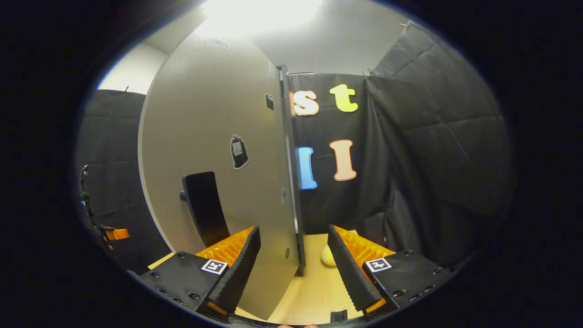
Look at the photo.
point column 406, row 195 to point column 368, row 161 dist (m) = 0.40
camera proximity point column 406, row 195 vs point column 380, row 143 = point column 406, row 195
camera range to point column 305, row 84 (m) = 0.92
